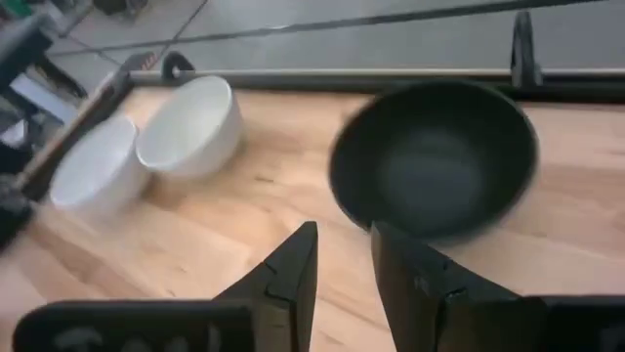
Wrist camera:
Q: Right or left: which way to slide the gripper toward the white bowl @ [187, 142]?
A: left
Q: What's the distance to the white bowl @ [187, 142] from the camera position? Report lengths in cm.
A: 47.3
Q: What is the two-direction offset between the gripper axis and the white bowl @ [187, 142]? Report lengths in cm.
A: left: 20.0 / down: 6.1
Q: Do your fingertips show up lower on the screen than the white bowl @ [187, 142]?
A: yes
